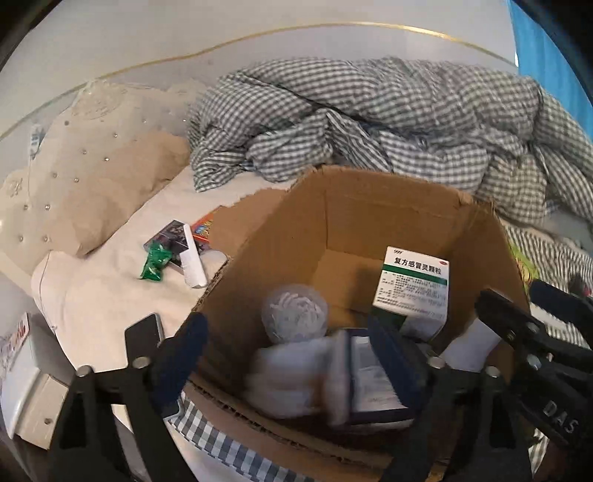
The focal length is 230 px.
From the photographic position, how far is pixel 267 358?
18.1cm

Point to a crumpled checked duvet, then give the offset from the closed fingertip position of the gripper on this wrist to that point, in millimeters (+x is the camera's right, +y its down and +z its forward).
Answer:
(371, 122), offset (202, -354, 336)

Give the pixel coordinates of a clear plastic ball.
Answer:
[295, 313]

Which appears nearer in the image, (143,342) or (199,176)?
(143,342)

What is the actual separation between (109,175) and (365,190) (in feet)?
2.658

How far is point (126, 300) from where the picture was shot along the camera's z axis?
33.7cm

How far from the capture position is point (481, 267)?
192mm

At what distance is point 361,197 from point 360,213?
0.085 feet

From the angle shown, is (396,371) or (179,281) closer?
(396,371)

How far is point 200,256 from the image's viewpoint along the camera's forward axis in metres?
0.399

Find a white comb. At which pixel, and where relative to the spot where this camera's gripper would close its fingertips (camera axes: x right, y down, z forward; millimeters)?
(194, 264), offset (-162, -15, 240)

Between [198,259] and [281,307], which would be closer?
[281,307]

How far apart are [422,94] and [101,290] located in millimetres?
819

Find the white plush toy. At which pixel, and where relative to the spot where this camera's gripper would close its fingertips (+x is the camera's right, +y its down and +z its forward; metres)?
(293, 378), offset (0.004, 0.066, 0.034)

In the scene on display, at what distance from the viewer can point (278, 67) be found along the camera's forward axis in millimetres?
460

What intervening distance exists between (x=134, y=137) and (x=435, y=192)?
1223mm

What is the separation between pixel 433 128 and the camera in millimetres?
385

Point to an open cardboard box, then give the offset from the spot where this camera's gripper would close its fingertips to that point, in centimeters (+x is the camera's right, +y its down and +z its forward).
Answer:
[389, 208], offset (13.6, -9.6, 15.2)

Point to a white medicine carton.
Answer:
(411, 282)

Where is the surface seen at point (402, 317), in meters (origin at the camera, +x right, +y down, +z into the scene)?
(0.103, 0.058, 0.183)

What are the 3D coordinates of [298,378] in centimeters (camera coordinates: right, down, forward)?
(0.8, 10.1, 16.4)

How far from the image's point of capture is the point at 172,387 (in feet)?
0.208

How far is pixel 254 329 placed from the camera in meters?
0.210
